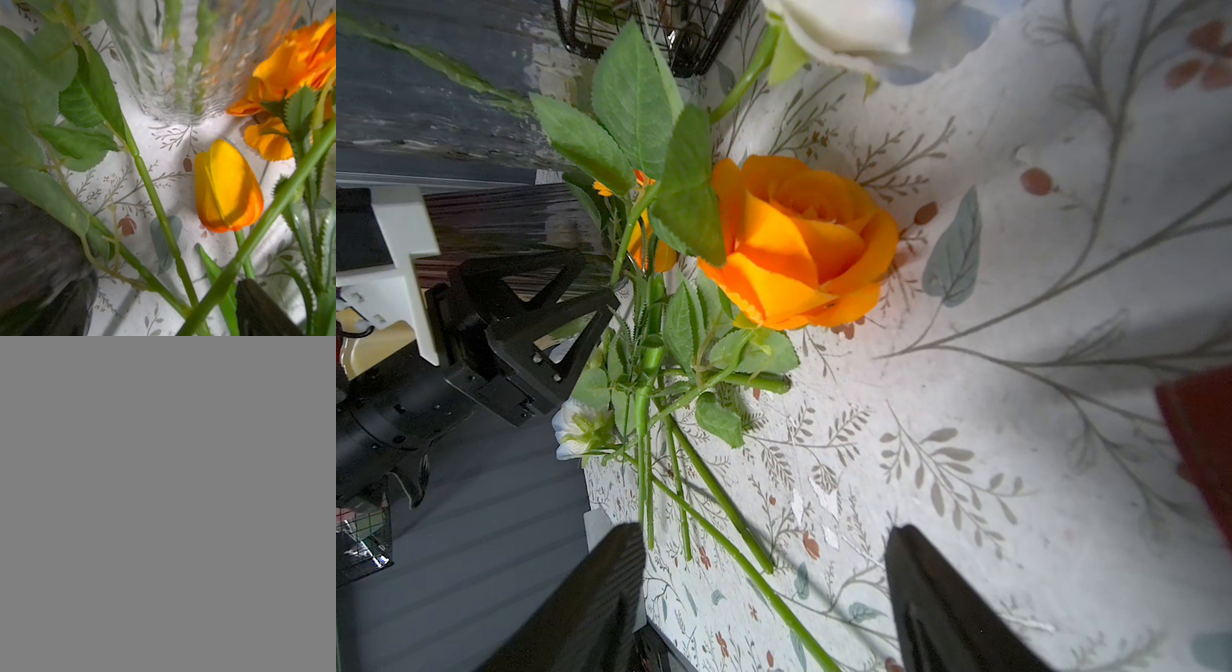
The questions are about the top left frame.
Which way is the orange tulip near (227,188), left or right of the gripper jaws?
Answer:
Right, I think.
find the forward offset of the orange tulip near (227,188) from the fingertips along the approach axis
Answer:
Around 32 mm to go.
